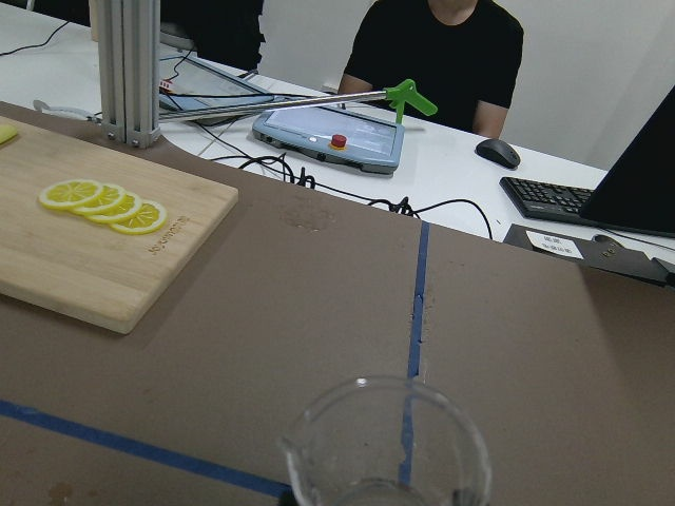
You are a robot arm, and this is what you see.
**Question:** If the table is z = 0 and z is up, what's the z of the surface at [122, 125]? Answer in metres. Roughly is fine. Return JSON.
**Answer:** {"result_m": 0.03}

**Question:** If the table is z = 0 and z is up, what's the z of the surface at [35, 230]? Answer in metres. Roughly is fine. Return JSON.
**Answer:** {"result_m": 0.02}

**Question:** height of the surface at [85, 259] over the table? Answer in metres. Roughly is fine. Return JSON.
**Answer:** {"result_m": 0.02}

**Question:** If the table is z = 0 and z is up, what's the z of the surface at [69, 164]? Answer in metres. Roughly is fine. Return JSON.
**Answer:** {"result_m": 0.02}

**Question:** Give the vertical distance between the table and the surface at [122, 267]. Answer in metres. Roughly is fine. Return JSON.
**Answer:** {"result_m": 0.02}

